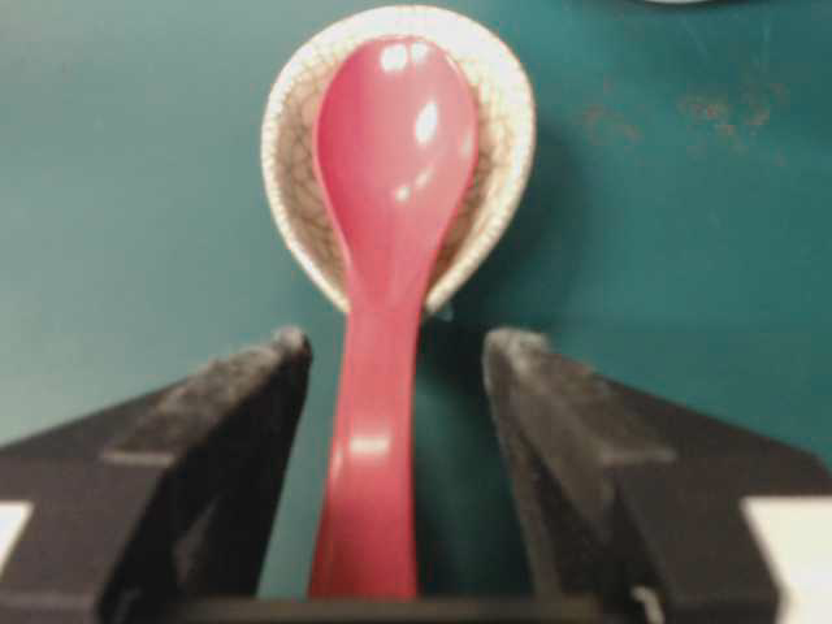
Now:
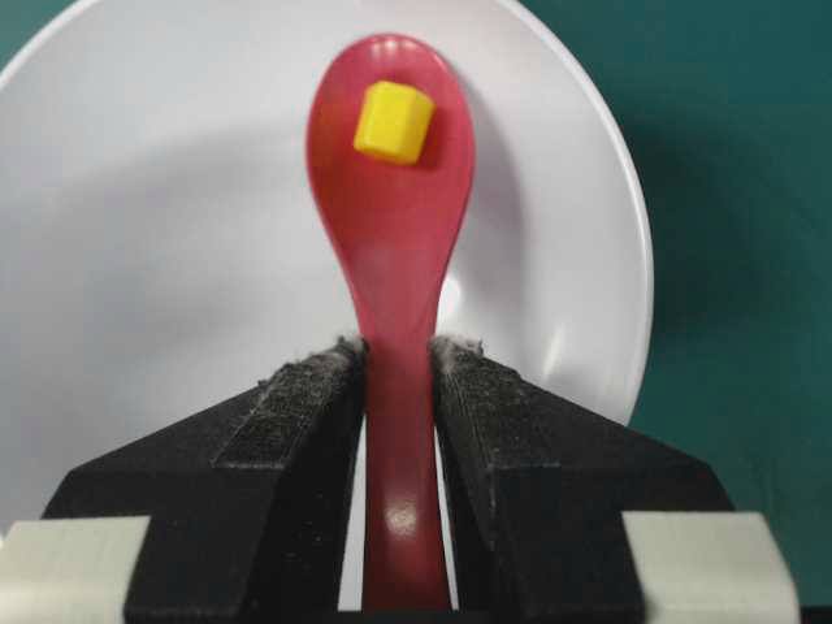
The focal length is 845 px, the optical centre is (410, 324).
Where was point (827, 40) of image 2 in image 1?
out of view
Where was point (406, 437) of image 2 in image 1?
moved
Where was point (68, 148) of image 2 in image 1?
out of view
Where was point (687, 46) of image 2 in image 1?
out of view
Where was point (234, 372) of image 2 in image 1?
out of view
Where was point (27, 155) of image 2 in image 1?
out of view
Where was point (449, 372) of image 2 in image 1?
on the gripper
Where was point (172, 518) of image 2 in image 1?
on the gripper
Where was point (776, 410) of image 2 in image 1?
out of view
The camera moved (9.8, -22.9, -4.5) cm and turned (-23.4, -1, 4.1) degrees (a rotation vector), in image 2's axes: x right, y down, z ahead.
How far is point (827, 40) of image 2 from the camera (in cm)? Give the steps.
Match in image 1: out of view, so can't triangulate
Depth by eye ~ 23.4 cm
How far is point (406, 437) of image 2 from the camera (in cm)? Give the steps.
Match in image 1: it moved, so can't triangulate
Depth by eye ~ 13.6 cm
